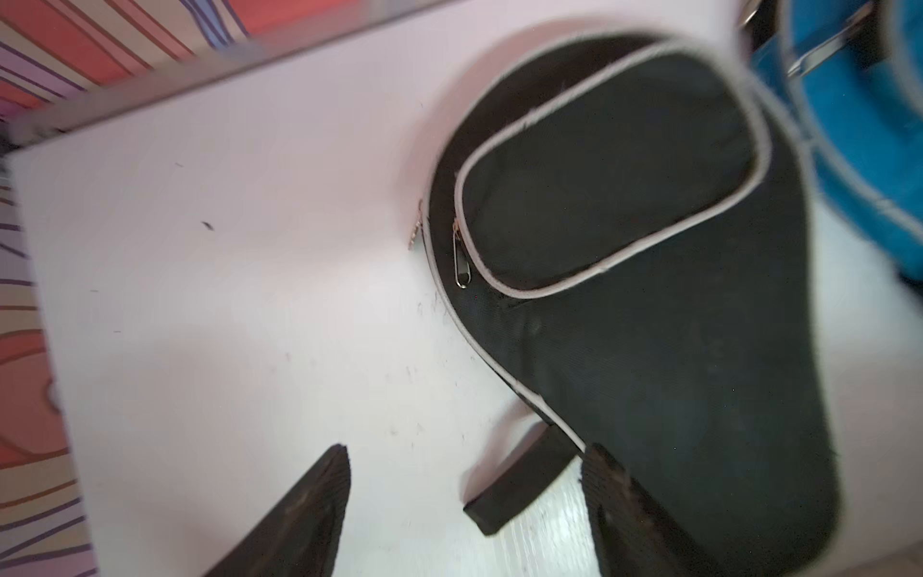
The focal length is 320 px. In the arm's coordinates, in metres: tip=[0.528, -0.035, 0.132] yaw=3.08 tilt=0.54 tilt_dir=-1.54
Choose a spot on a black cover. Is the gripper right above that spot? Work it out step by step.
Black cover: pixel (668, 357)
Where the gripper would land: (473, 380)
Offset right in the image ~ 0.105 m
Offset up in the image ~ 0.019 m
Image right, in the arm's axes = (cos(yaw), sin(yaw)) = (cos(3.08), sin(3.08)) = (-0.998, 0.062)
Image up, in the arm's axes = (-sin(yaw), cos(yaw)) = (-0.062, -0.998)
Move = offset right * image right + offset up * image up = 0.105 * (-0.998, 0.062) + 0.019 * (-0.062, -0.998) = (-0.106, -0.012) m
Goal = tip + move = (0.528, -0.035) + (-0.106, -0.012) = (0.422, -0.047) m
Length of the move = sqrt((-0.106)**2 + (-0.012)**2) = 0.107 m
Lined up (within 0.02 m)? 0.107 >= 0.02, so no
